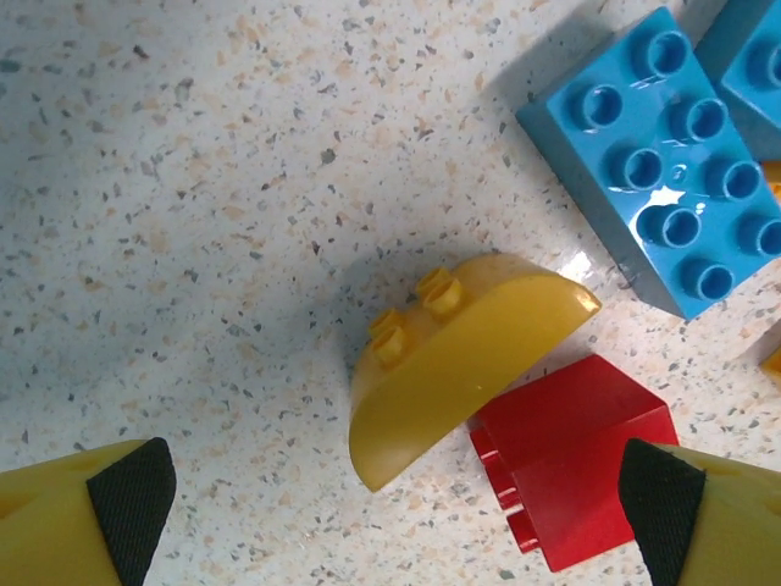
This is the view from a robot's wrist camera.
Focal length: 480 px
Assuming the fingertips can cover 2 in in a straight line, is the blue brick at 636,133 close enough for them to reach? Reply YES or NO. Answer: NO
does the curved yellow brick at 437,359 sit more than 0.3 in away from the gripper's straight-ahead line? Reply YES or NO. Answer: YES
Is advancing the gripper 1 in too little to take its fingertips up to the curved yellow brick at 437,359? Reply YES or NO. Answer: NO
